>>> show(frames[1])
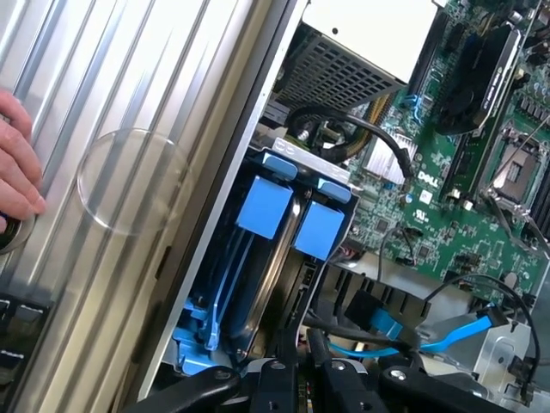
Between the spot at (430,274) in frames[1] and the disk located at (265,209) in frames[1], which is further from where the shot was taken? The spot at (430,274) in frames[1] is the more distant one.
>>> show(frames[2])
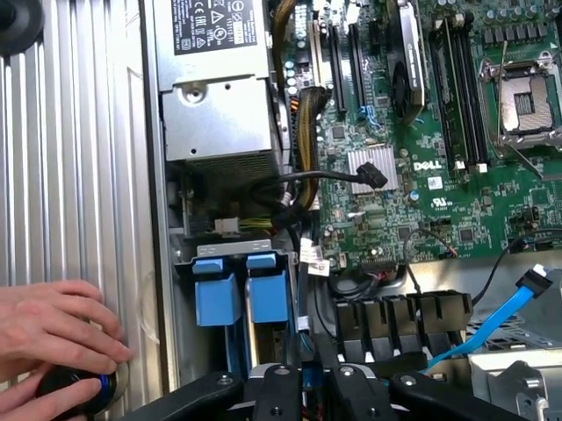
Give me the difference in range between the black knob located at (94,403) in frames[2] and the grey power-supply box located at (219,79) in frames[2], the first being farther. I'd say 0.119 meters.
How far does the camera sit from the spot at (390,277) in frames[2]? About 0.350 meters from the camera.
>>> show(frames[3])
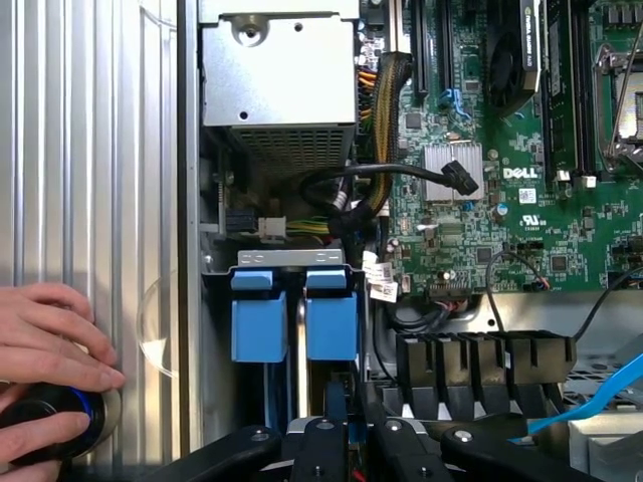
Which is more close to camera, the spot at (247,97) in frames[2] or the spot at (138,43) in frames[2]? It's the spot at (247,97) in frames[2].
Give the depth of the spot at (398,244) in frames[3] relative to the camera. 0.309 meters from the camera.
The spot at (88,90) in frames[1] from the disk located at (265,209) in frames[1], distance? ~0.221 meters
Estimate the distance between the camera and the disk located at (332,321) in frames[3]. About 0.169 meters.
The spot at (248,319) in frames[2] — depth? 0.211 meters, roughly.
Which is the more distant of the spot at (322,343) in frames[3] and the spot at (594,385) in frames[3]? I'd go with the spot at (594,385) in frames[3].
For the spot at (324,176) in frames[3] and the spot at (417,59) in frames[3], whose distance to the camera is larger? The spot at (417,59) in frames[3].
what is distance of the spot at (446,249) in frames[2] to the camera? It's about 0.334 meters away.
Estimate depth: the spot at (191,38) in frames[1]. Estimated at 0.306 meters.
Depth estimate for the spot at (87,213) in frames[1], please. Approximately 0.295 meters.
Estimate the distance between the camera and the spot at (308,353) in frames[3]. It's about 0.168 meters away.
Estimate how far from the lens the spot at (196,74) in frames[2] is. The spot at (196,74) in frames[2] sits about 0.207 meters away.
